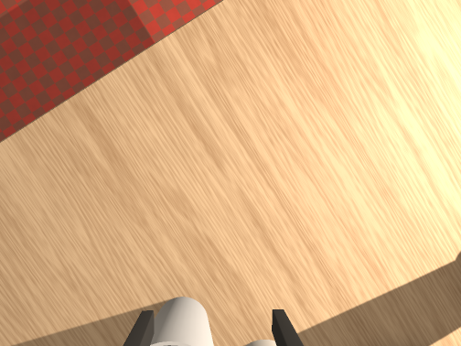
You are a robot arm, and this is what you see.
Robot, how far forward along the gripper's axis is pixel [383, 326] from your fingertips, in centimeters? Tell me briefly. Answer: About 15.6 centimetres, forward only.
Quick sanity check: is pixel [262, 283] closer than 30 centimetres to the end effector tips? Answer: Yes.
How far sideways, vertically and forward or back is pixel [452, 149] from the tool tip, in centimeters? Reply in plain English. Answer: Approximately 26.6 centimetres to the right, 9.9 centimetres up and 16.3 centimetres forward.
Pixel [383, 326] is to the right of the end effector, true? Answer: Yes.
